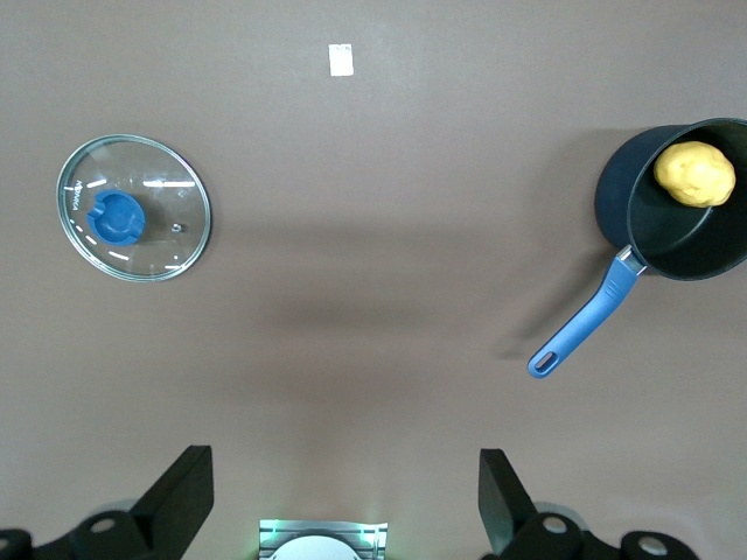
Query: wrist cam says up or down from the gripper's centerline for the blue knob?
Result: Up.
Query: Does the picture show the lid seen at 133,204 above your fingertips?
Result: Yep.
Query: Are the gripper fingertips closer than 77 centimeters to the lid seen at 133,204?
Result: Yep.
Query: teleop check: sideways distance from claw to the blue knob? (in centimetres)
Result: Left 27 centimeters.
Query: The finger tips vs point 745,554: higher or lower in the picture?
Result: Higher.
